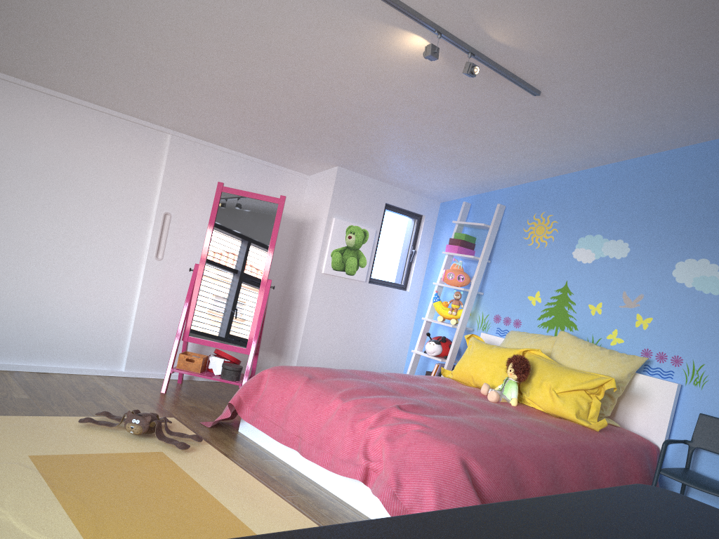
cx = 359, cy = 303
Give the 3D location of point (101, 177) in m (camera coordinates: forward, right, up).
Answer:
(4.09, -1.70, 0.83)

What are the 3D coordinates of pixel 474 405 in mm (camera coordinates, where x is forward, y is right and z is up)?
(3523, 651, -576)

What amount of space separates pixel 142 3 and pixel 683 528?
294 centimetres

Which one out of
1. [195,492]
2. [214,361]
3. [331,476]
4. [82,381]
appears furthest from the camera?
[214,361]

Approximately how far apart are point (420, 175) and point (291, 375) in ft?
7.19

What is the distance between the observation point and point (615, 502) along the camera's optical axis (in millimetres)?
1088

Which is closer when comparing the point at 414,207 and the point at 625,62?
the point at 625,62

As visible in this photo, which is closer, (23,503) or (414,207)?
(23,503)

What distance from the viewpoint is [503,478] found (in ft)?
8.82

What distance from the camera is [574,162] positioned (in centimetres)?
445

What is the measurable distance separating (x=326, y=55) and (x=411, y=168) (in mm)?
1696

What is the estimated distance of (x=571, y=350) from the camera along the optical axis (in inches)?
162

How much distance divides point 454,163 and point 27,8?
2.84 m

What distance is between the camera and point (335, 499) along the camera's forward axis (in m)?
2.91

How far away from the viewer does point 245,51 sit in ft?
10.5

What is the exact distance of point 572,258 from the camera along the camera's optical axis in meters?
4.56

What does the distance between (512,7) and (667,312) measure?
229 centimetres

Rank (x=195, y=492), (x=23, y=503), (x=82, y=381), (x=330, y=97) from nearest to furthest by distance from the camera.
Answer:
(x=23, y=503) → (x=195, y=492) → (x=330, y=97) → (x=82, y=381)

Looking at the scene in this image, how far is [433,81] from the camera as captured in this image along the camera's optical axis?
3.41m

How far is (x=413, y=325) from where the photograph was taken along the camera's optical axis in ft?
18.6

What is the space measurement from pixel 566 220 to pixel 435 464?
2749 millimetres

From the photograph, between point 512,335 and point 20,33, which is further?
point 512,335

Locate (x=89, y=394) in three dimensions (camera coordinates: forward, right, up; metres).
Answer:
(3.78, -1.64, -0.55)
